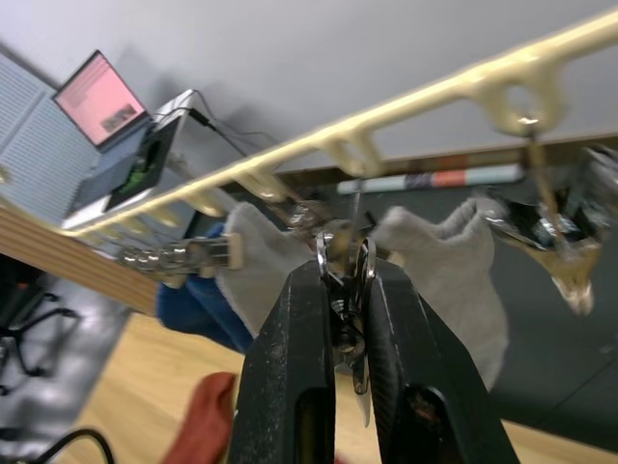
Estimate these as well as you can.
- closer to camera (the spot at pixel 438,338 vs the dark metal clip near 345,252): The spot at pixel 438,338.
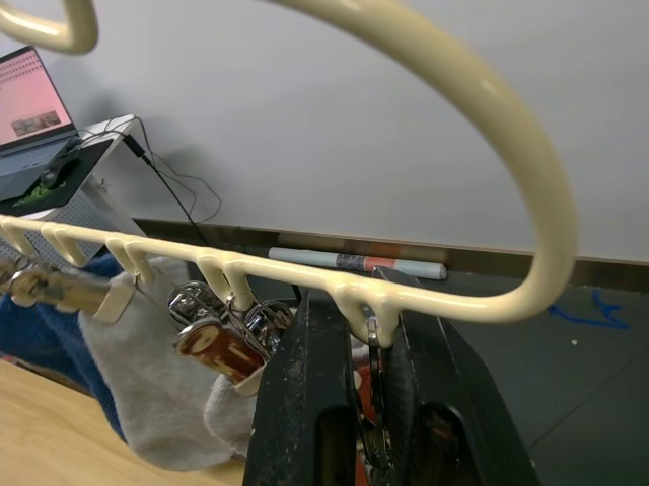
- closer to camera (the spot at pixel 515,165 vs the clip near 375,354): The spot at pixel 515,165.
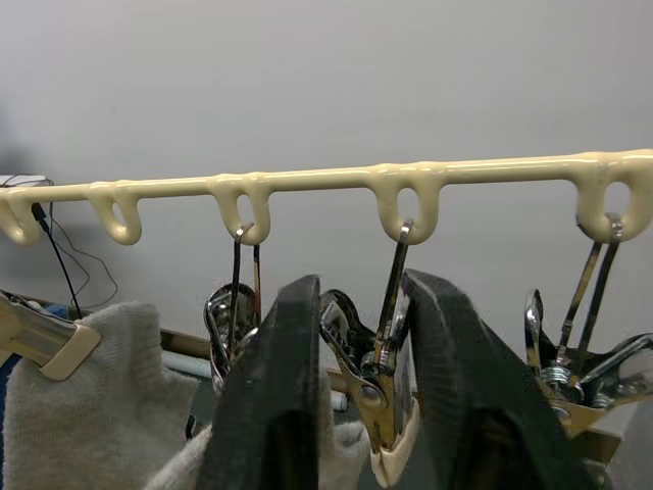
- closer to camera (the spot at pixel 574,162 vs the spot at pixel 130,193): The spot at pixel 574,162.
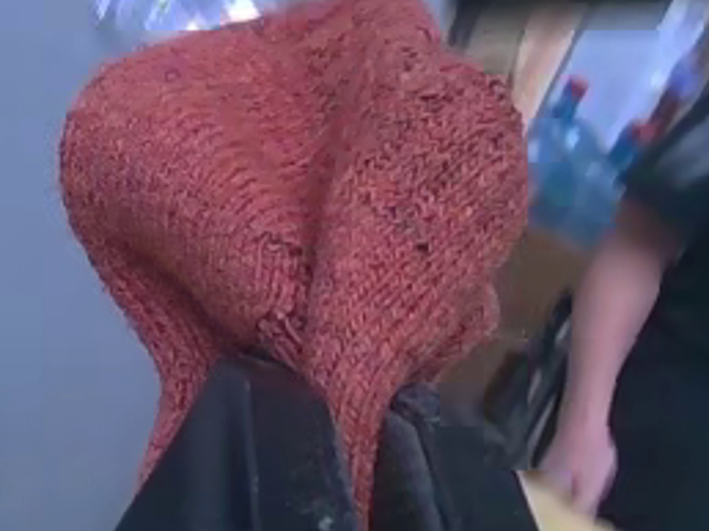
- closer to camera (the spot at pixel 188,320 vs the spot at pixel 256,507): The spot at pixel 256,507.
